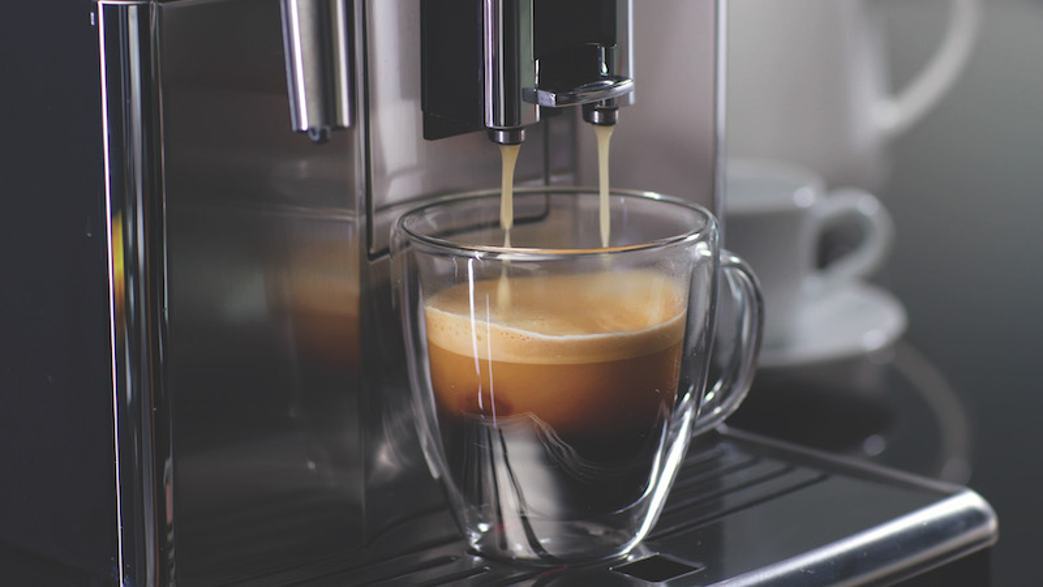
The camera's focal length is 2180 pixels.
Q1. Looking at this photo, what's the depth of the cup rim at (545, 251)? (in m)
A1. 0.511 m.

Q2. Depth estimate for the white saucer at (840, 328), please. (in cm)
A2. 88.0 cm.

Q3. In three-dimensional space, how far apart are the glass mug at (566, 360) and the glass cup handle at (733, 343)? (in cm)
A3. 9.9 cm.

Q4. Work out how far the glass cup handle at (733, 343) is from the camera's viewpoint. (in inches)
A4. 23.7 in.

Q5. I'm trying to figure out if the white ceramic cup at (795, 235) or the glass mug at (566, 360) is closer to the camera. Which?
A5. The glass mug.

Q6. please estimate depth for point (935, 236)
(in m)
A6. 1.013 m.

